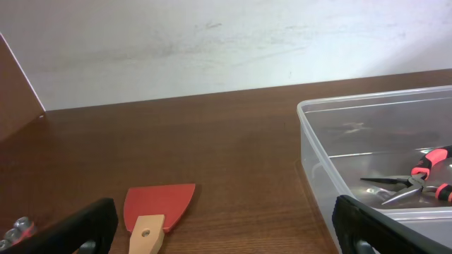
Operator: How far would the fingers have to move in a straight line to touch the pliers at (x=413, y=180)?
Robot: The gap between the jaw tips and the pliers at (x=413, y=180) is about 300 mm.
